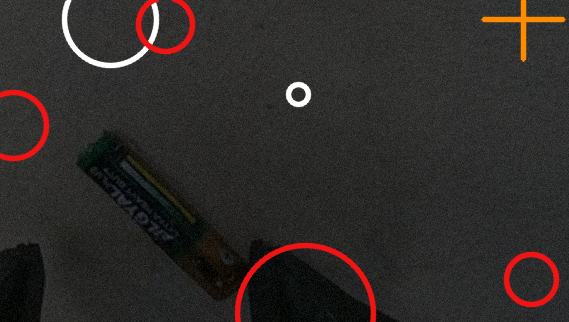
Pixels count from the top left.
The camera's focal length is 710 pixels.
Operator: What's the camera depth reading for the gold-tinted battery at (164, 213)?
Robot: 15.0 cm
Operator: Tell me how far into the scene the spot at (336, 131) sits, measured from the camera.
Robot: 14.6 cm
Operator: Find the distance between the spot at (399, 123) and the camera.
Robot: 14.5 cm
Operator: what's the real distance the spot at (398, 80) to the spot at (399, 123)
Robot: 0.9 cm
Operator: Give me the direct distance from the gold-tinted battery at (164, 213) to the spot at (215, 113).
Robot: 2.4 cm
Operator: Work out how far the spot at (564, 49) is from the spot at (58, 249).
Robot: 11.2 cm
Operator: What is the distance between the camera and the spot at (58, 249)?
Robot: 15.8 cm
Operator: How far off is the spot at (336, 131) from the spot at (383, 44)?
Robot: 1.9 cm
